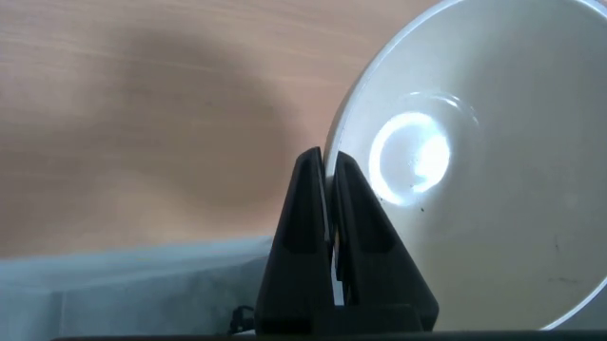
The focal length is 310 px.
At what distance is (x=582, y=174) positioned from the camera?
0.487 feet

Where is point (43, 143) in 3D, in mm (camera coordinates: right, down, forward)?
(-141, -14, 165)

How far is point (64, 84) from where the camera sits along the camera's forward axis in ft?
0.584

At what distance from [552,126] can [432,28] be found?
3.31 inches

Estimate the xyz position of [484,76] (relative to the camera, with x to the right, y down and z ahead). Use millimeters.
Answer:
(89, -46, 152)

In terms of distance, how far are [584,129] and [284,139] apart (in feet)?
0.565

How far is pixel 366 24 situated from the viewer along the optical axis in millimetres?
340

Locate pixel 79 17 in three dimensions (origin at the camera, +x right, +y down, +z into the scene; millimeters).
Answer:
(-144, -99, 197)

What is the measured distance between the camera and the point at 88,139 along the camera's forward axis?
0.174 meters

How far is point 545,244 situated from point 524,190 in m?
0.029

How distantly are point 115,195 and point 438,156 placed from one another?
0.638ft

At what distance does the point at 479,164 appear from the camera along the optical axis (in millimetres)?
172

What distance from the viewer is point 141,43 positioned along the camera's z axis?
0.210 metres

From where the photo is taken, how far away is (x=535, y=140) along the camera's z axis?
6.23 inches

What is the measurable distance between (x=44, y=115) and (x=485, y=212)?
24.9 cm

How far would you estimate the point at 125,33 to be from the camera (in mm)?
208

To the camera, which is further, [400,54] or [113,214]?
[113,214]

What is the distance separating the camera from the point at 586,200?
148mm

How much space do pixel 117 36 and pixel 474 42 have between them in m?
0.213

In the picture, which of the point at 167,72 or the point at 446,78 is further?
the point at 167,72

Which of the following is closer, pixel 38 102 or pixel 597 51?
pixel 597 51
